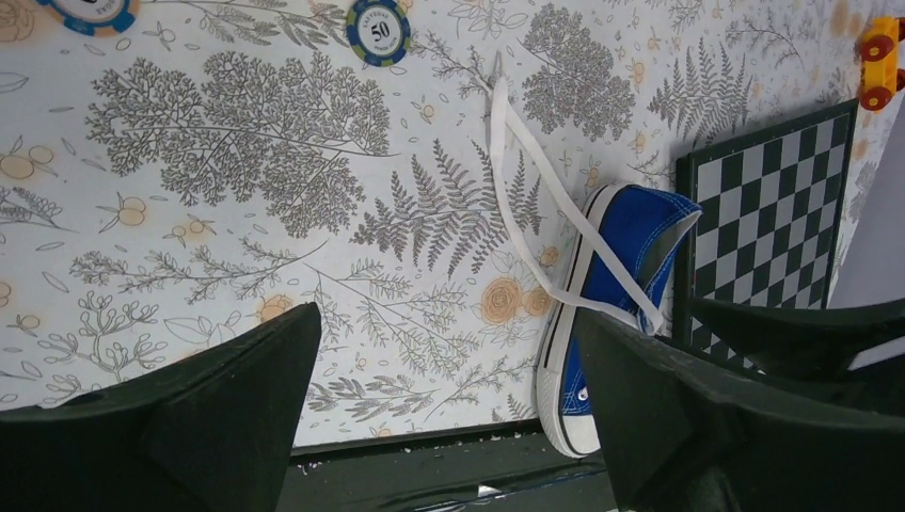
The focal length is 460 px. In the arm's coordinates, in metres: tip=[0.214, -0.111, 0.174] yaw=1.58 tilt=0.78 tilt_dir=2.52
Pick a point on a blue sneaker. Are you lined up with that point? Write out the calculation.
Blue sneaker: pixel (646, 218)
Where the gripper would land if it went straight down: (318, 229)
Gap right in the image ~ 0.241 m
Gap up in the image ~ -0.005 m (measured parallel to the ground, though from here the point appears above the landing spot)
Image right, in the arm's axes = (cos(yaw), sin(yaw)) = (cos(1.58), sin(1.58)) = (-0.009, 1.000)
Image up, in the arm's axes = (-sin(yaw), cos(yaw)) = (-1.000, -0.009)
Move = gap right * image right + gap up * image up = 0.241 * (-0.009, 1.000) + (-0.005) * (-1.000, -0.009) = (0.003, 0.241) m
Target = tip + move = (0.214, -0.111) + (0.003, 0.241) = (0.217, 0.130) m
Distance to move = sqrt(0.003**2 + 0.241**2) = 0.241 m
Lined up (within 0.02 m)? 0.241 >= 0.02, so no
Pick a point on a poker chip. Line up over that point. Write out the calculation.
Poker chip: pixel (378, 31)
Where the gripper would land if it went straight down: (318, 229)
Gap right in the image ~ 0.043 m
Gap up in the image ~ 0.118 m
Image right, in the arm's axes = (cos(yaw), sin(yaw)) = (cos(1.58), sin(1.58)) = (-0.009, 1.000)
Image up, in the arm's axes = (-sin(yaw), cos(yaw)) = (-1.000, -0.009)
Move = gap right * image right + gap up * image up = 0.043 * (-0.009, 1.000) + 0.118 * (-1.000, -0.009) = (-0.118, 0.042) m
Target = tip + move = (0.214, -0.111) + (-0.118, 0.042) = (0.096, -0.069) m
Distance to move = sqrt((-0.118)**2 + 0.042**2) = 0.125 m
Already lined up (within 0.02 m)? 0.125 >= 0.02, so no
